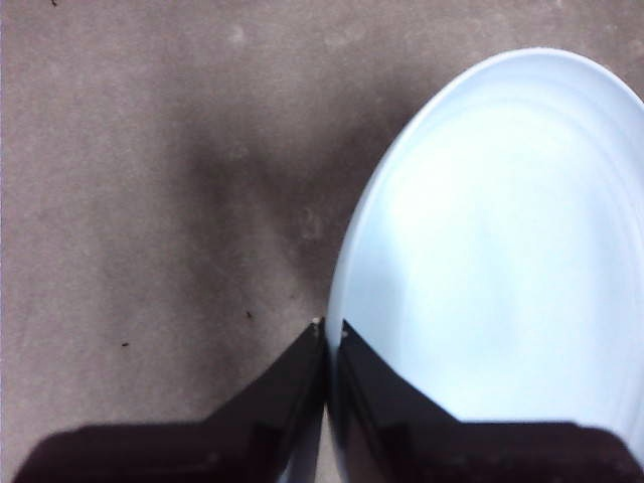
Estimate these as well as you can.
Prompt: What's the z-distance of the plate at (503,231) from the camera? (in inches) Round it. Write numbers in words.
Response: seven inches

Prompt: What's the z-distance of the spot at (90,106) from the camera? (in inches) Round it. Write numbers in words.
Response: twelve inches

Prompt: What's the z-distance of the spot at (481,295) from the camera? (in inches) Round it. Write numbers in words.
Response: seven inches

